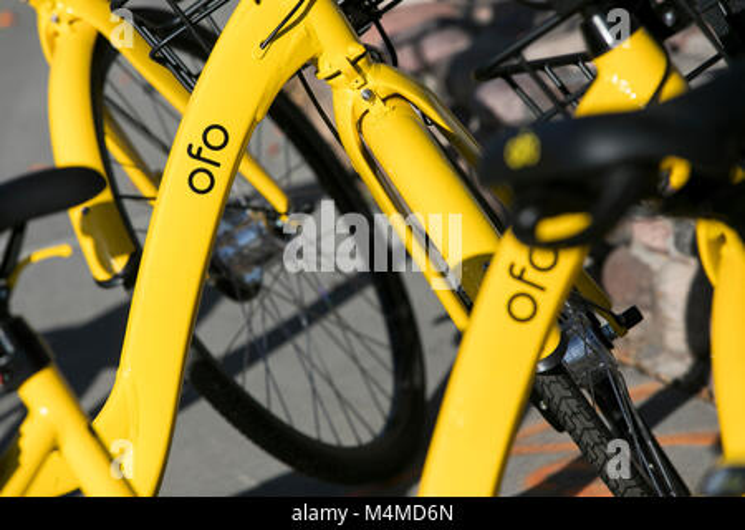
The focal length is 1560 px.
Input: Who's closer to the camera, the black tire at (393, 318) or the spot at (68, 111)? Answer in a sentence.
Output: The closer one is the spot at (68, 111).
Input: What is the depth value of the spot at (222, 439)? Answer in a sentence.
Output: It's 1.98 metres away.
Input: Could you estimate how far the bicycle wheel at (275, 315) is from the camera? Answer in a sentence.
Output: Its depth is about 2.10 metres.
Input: How far does the camera sit from the spot at (505, 312)? Tell me briefly.
Output: 1.22 metres from the camera.
Input: Judging from the image, how far is the black tire at (393, 318) from the bicycle wheel at (275, 315)? Tell me briefly.
Output: ~0.27 metres
Input: The spot at (590, 4) is how far from the camera? Tell me briefly.
Output: Somewhere near 1.27 metres.
